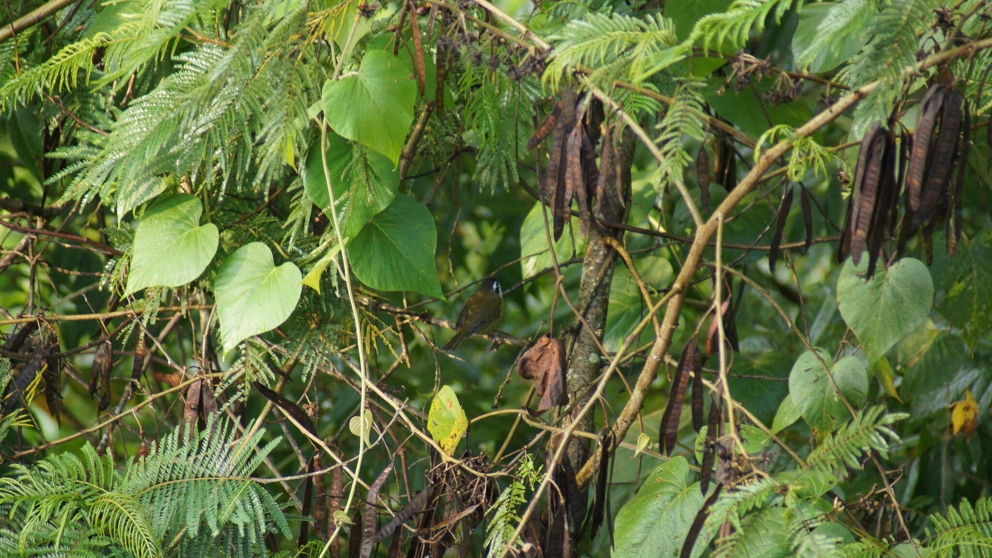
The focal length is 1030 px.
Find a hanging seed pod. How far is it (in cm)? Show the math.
Pixel: (959, 186)
Edge pixels: (949, 255), (967, 102)
Size in the image = √((967 − 949)² + (255 − 102)²) = 154 px
True size ≈ 17.4 cm
Distance from the camera = focal length × true size ÷ size in the image = 1030 × 17.4 ÷ 154 = 116.4 cm
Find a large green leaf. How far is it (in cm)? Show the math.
Pixel: (373, 103)
Edge pixels: (372, 51), (374, 149)
Size in the image = √((374 − 372)² + (149 − 51)²) = 98 px
True size ≈ 12.7 cm
Distance from the camera = focal length × true size ÷ size in the image = 1030 × 12.7 ÷ 98 = 133.5 cm
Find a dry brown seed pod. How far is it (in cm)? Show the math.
Pixel: (940, 160)
Edge pixels: (922, 223), (957, 92)
Size in the image = √((957 − 922)² + (223 − 92)²) = 136 px
True size ≈ 14.1 cm
Distance from the camera = focal length × true size ÷ size in the image = 1030 × 14.1 ÷ 136 = 106.8 cm
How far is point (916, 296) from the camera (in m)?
1.412
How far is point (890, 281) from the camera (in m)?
1.427
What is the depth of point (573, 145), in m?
1.231
